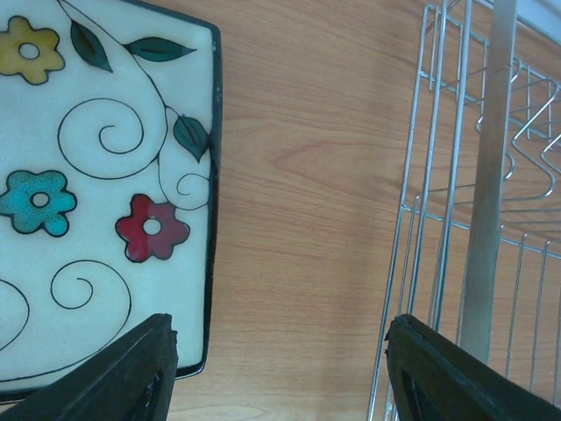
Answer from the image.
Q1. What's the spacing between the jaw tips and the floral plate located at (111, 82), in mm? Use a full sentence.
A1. Measured at the fingertips, my distance to the floral plate is 176 mm.

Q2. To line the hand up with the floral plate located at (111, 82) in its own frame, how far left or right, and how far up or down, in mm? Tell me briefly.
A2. Move 98 mm left and 57 mm up.

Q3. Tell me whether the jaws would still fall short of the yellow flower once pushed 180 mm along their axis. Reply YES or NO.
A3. NO.

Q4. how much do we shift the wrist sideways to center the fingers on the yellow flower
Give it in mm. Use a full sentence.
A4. Seen from the wrist camera, the yellow flower is offset from the fingertips by 135 mm left.

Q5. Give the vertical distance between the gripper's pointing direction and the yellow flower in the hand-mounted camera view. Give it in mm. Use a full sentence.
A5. In the wrist camera image, the vertical offset of the yellow flower from the gripper's pointing line is 71 mm up.

